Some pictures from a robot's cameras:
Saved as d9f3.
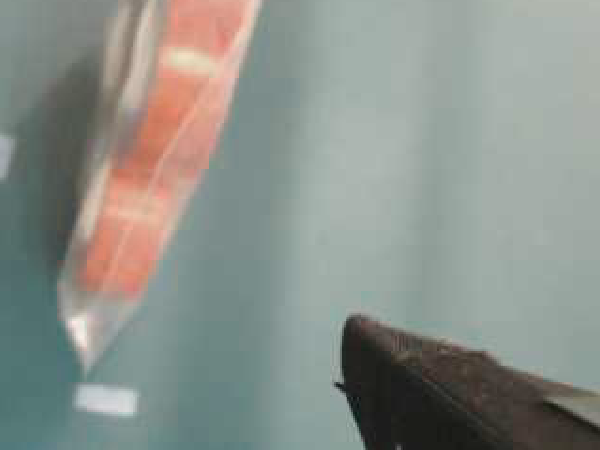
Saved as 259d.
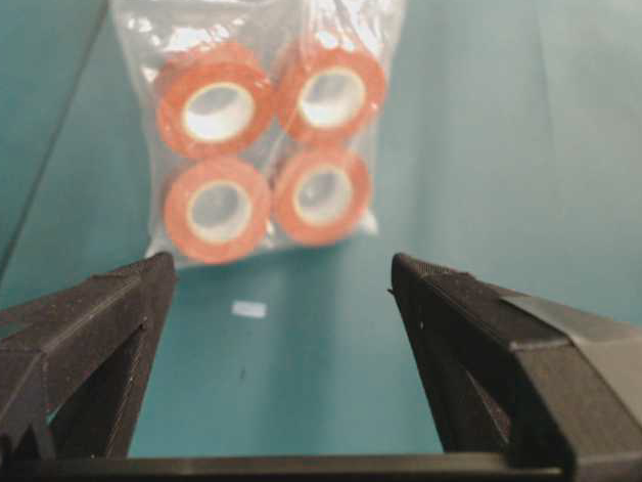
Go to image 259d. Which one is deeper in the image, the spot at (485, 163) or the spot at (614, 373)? The spot at (485, 163).
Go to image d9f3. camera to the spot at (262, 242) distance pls About 14.5 inches.
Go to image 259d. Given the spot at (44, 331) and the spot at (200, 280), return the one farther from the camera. The spot at (200, 280).
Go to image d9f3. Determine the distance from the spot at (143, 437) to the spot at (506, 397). About 8.9 inches.
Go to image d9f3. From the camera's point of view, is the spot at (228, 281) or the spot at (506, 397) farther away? The spot at (228, 281).
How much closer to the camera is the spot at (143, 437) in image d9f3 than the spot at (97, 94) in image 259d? 2.2 inches.
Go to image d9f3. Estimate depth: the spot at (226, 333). About 13.7 inches.
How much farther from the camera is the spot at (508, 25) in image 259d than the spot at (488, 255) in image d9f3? 4.5 inches.
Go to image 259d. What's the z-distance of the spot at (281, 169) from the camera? About 14.0 inches.
